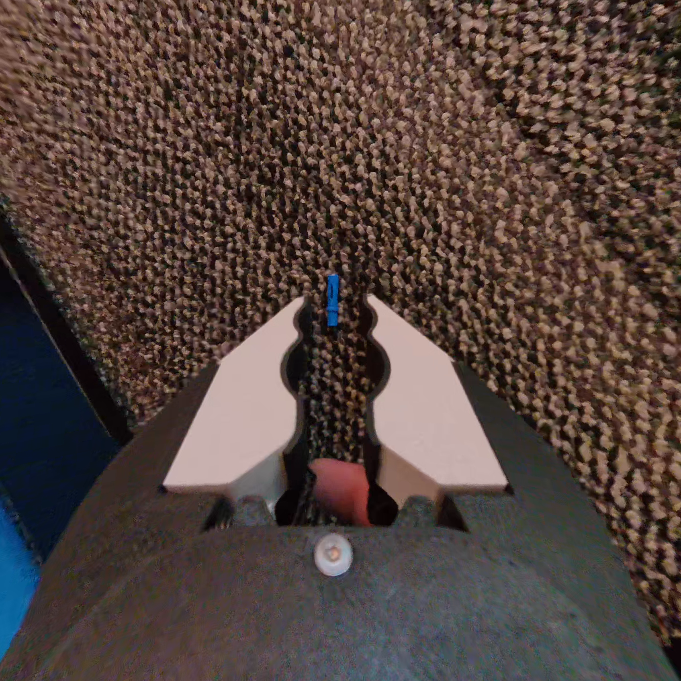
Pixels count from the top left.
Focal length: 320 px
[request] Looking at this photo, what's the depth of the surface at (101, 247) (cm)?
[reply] 18.2 centimeters.
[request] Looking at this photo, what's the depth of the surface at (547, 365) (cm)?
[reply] 13.7 centimeters.
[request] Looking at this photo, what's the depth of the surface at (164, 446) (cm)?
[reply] 7.0 centimeters.
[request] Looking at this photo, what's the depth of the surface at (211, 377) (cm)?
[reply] 8.8 centimeters.
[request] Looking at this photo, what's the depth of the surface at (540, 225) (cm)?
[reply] 13.3 centimeters.
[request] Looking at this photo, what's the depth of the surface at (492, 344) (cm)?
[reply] 14.1 centimeters.
